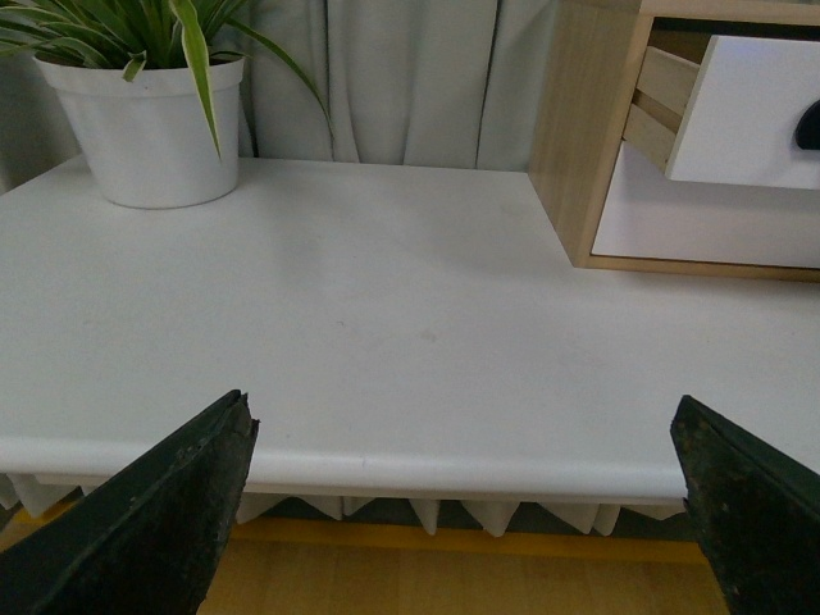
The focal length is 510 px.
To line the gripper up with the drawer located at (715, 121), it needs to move 6.7 in right.
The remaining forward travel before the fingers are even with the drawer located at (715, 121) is 9.2 in.
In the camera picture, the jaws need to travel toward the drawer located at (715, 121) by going up.
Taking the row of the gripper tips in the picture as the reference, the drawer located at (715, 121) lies above it.
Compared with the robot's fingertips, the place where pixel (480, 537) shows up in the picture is lower.
